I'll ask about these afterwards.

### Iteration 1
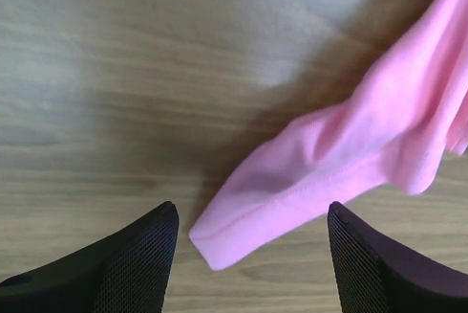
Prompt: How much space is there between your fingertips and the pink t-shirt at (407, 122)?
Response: 73 mm


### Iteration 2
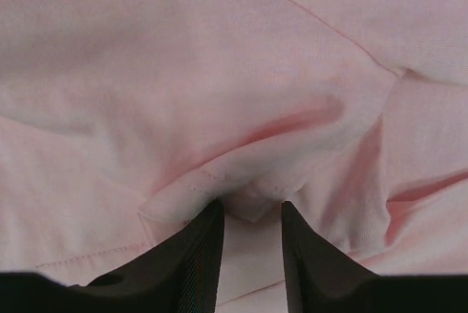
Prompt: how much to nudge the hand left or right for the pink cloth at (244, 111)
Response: 1 mm to the left

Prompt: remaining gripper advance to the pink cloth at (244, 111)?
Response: 18 mm


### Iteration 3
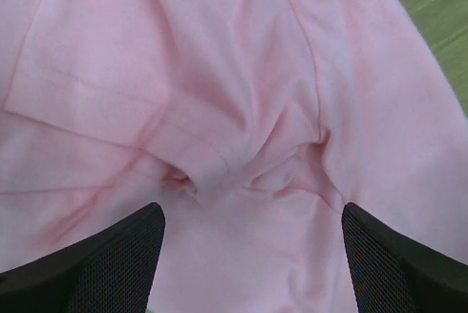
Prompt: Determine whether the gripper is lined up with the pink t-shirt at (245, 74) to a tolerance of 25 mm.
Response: Yes

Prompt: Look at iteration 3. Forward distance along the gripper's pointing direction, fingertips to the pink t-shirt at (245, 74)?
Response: 75 mm

